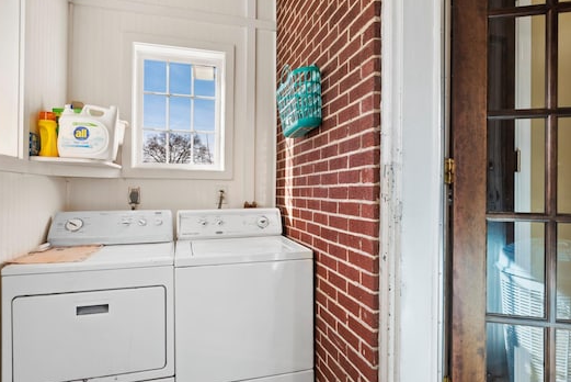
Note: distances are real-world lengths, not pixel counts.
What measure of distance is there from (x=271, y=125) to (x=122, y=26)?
1.29 meters

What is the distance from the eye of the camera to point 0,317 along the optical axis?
120cm

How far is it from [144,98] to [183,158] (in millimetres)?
531

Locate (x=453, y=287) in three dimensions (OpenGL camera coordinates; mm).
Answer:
(618, -355, -1159)

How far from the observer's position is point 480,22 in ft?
3.77

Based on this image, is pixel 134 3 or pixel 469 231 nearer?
pixel 469 231

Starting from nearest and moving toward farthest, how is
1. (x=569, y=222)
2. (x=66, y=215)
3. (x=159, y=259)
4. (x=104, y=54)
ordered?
(x=569, y=222) < (x=159, y=259) < (x=66, y=215) < (x=104, y=54)

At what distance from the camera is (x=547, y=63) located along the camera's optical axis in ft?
3.65

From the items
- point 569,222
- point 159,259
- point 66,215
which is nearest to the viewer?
point 569,222

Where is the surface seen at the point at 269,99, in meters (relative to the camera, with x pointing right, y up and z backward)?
(-0.14, 0.75, -2.43)

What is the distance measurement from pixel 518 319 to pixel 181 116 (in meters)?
2.28

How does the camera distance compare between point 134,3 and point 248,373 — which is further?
point 134,3

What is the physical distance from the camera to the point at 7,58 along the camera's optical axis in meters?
1.29

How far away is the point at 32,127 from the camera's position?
4.77 feet

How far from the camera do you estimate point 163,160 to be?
2.25 meters

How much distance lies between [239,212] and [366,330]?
114 centimetres

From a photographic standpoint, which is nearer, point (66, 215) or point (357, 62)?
point (357, 62)

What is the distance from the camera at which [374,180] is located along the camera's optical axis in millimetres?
1159

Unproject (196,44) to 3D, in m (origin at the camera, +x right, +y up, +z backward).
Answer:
(-0.68, 1.11, -2.22)

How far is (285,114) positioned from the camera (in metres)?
1.84

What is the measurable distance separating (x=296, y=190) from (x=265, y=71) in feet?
3.56

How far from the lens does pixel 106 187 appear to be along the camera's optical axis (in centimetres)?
204

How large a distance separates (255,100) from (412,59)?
149 cm
